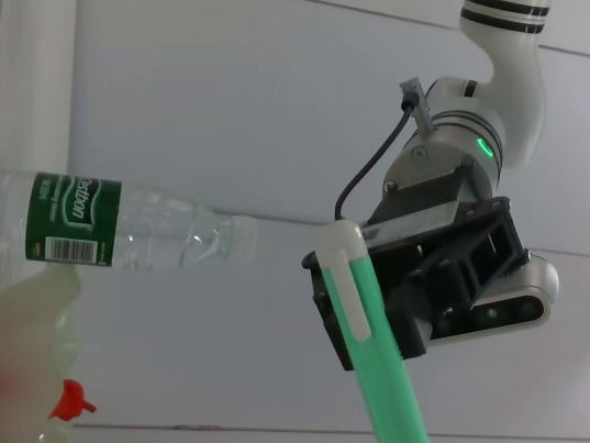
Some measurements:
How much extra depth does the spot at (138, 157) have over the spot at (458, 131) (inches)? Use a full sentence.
Taking the spot at (458, 131) as the reference, the spot at (138, 157) is farther away by 19.3 inches.
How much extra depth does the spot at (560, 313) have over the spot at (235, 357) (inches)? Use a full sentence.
Taking the spot at (235, 357) as the reference, the spot at (560, 313) is farther away by 8.6 inches.
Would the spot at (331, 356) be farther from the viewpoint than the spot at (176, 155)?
no
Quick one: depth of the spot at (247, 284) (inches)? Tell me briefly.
The depth of the spot at (247, 284) is 35.6 inches.
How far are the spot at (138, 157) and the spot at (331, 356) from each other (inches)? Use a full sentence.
From the spot at (138, 157) to the spot at (331, 356) it is 15.7 inches.
